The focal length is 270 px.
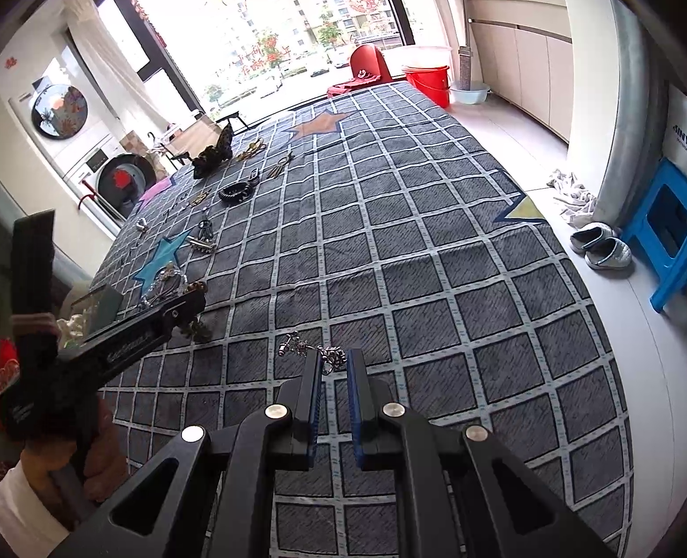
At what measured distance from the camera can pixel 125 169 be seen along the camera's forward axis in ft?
4.367

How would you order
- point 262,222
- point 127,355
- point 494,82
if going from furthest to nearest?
point 494,82 > point 262,222 > point 127,355

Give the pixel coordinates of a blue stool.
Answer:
(663,236)

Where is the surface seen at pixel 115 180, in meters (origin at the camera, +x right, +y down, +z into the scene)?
(-1.516, -0.689, 1.265)

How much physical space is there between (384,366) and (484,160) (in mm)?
235

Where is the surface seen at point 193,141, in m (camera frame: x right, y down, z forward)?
(-0.997, -0.945, 1.473)

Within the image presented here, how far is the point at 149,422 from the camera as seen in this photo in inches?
6.98

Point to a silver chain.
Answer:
[295, 342]

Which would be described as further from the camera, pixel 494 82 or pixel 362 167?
pixel 494 82

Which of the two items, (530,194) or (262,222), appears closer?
(262,222)

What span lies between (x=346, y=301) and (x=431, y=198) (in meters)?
0.123

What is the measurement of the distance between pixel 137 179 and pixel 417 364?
2149 mm

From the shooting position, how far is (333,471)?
0.127 m

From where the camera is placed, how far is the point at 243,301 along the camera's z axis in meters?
0.225

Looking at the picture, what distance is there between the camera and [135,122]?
56.97 inches

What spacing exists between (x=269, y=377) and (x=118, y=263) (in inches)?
18.19

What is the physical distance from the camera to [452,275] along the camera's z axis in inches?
7.07

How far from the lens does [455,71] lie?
1.362 metres

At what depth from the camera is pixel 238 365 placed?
18.9cm
